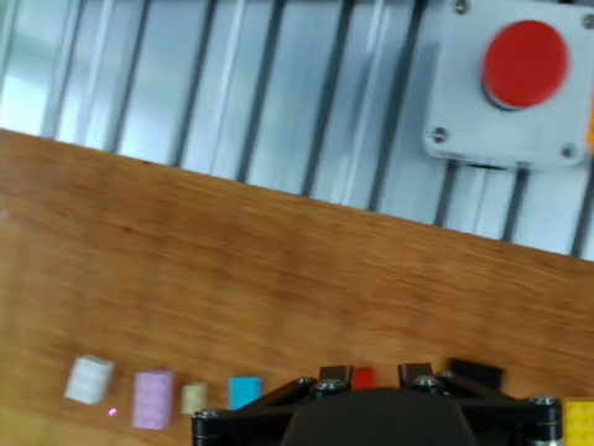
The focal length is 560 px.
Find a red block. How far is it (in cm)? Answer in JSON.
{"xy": [365, 377], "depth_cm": 32.1}
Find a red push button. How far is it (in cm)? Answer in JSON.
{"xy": [524, 62], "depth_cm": 22.4}
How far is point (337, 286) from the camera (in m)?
0.329
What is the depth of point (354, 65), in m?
0.326
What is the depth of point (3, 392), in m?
0.342
